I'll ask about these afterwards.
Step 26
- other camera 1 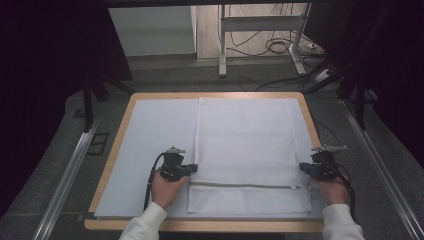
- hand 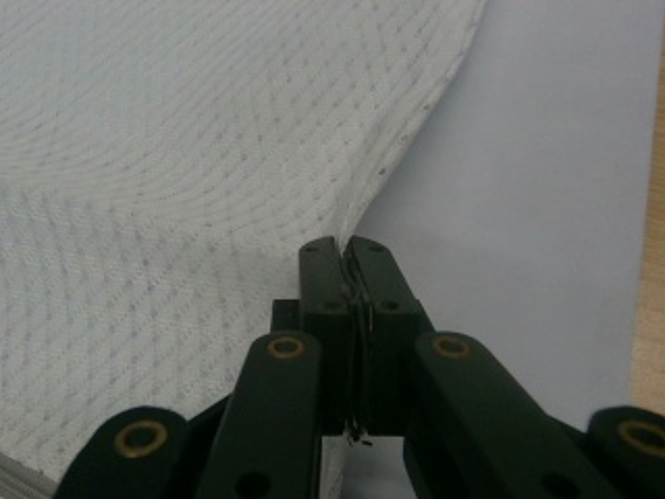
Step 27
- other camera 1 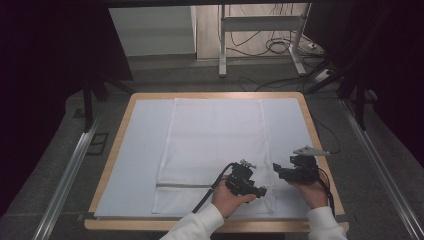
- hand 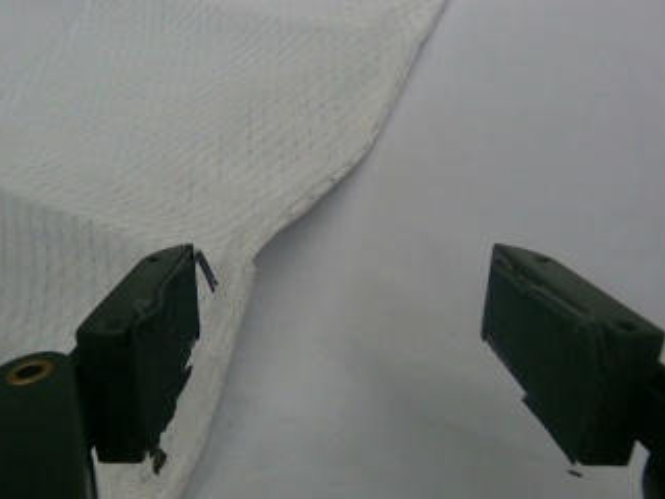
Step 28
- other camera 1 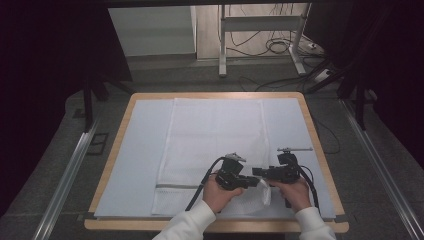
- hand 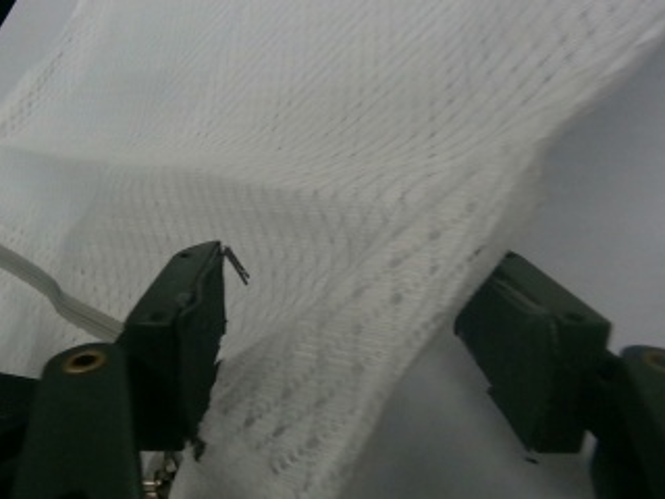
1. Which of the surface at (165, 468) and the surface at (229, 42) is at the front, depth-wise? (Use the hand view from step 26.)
The surface at (165, 468).
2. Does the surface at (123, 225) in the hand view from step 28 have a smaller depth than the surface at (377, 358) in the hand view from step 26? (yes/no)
No.
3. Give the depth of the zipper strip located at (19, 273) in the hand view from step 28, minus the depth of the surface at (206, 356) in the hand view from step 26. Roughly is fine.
0.12 m.
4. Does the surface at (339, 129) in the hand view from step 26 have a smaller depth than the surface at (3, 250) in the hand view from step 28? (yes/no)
Yes.
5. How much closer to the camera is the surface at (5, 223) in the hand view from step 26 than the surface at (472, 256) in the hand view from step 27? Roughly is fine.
0.03 m.
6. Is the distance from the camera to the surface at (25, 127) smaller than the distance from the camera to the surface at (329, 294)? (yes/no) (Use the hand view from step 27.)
No.
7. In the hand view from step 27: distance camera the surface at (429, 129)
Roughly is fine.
0.20 m.
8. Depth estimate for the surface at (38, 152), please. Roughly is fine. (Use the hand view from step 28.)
0.27 m.
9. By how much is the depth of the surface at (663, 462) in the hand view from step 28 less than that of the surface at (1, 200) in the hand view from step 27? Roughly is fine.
0.12 m.
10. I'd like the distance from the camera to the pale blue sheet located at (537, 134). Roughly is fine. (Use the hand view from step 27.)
0.19 m.
